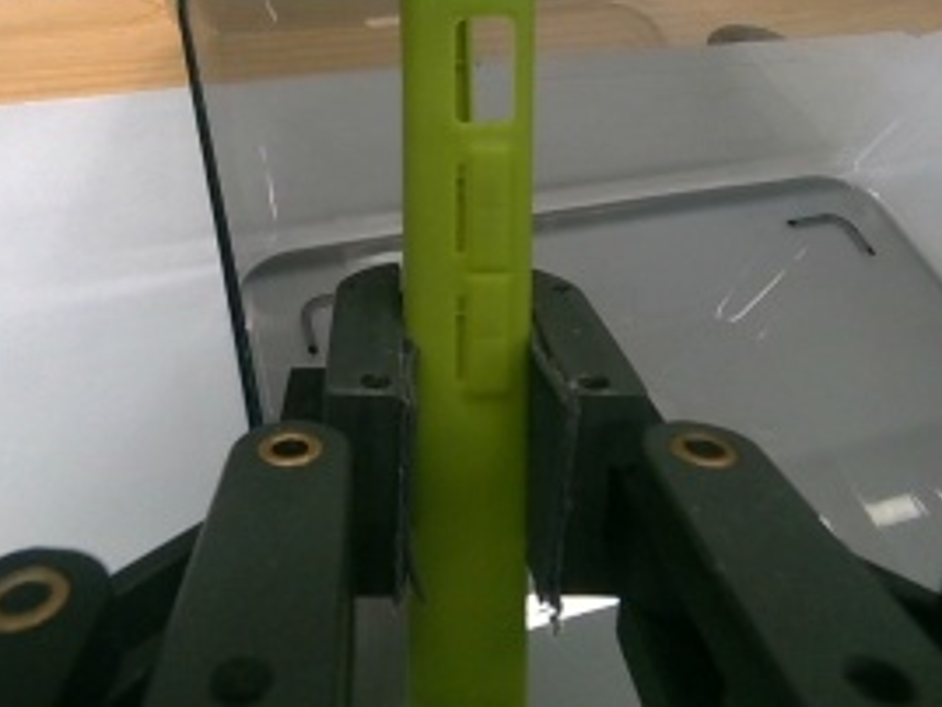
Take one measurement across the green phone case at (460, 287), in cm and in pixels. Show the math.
True span ≈ 1.5 cm
Opposite edges: (404, 287), (530, 287)
Span in pixels = 530 − 404 = 126 px
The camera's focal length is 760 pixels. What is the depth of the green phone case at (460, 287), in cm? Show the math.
Depth = focal length × true span ÷ span in pixels = 760 × 1.5 ÷ 126 = 9.0 cm
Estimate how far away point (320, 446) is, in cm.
7.3
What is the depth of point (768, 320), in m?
0.228
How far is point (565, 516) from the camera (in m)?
0.080
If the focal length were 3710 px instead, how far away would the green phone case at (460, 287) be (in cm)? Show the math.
Depth = focal length × true span ÷ span in pixels = 3710 × 1.5 ÷ 126 = 44.2 cm
